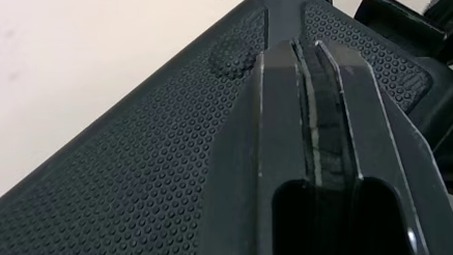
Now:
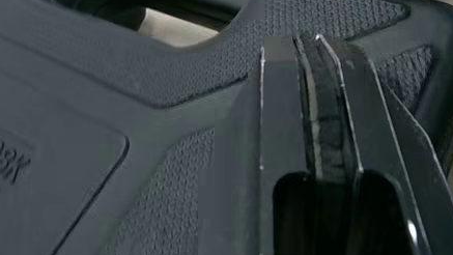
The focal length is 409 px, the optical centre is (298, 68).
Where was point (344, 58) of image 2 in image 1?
on the gripper
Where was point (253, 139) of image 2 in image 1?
on the gripper
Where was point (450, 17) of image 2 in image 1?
moved
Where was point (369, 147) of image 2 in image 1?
on the gripper
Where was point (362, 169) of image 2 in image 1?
on the gripper
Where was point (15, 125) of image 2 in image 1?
out of view
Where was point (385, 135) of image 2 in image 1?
on the gripper
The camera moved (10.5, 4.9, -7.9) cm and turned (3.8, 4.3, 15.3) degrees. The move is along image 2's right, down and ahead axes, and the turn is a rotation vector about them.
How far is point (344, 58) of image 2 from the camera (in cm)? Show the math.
Match in image 1: it moves with the camera, so can't triangulate
Depth by eye ~ 7.7 cm
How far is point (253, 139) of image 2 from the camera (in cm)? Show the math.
Match in image 1: it moves with the camera, so can't triangulate
Depth by eye ~ 6.2 cm
